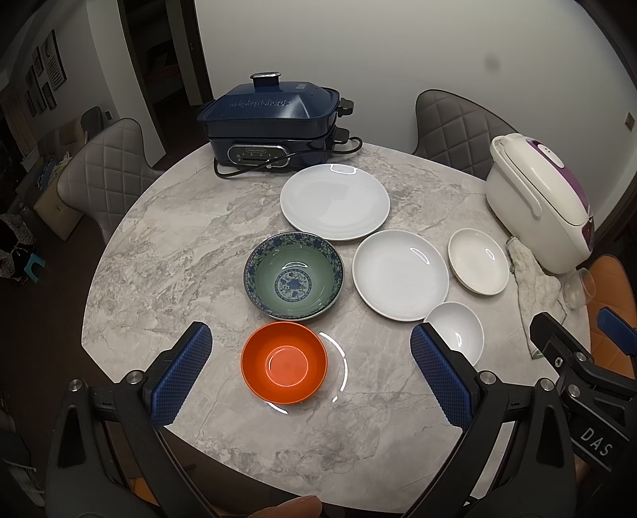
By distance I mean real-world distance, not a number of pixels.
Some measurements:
Prompt: Please give distance of the spot at pixel (485, 87) from the spot at pixel (168, 150).
Response: about 254.8 centimetres

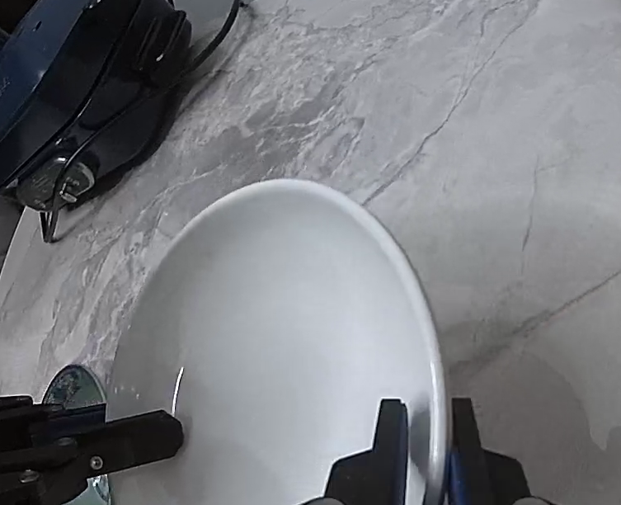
Prompt: Please give distance of the spot at pixel (195, 148) from the spot at pixel (556, 179).
Response: about 32.4 centimetres

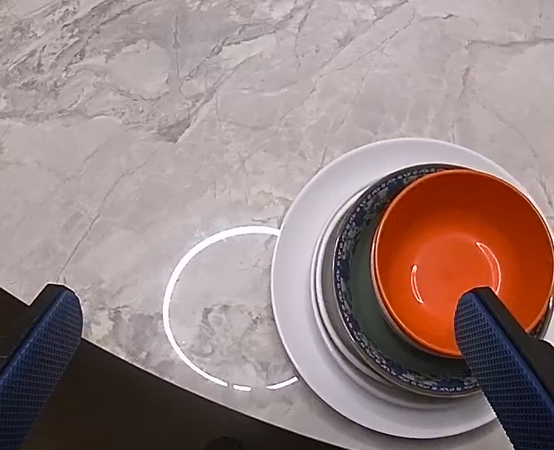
Prompt: Please give distance of the spot at pixel (421, 448) from the spot at pixel (143, 43).
Response: about 43.6 centimetres

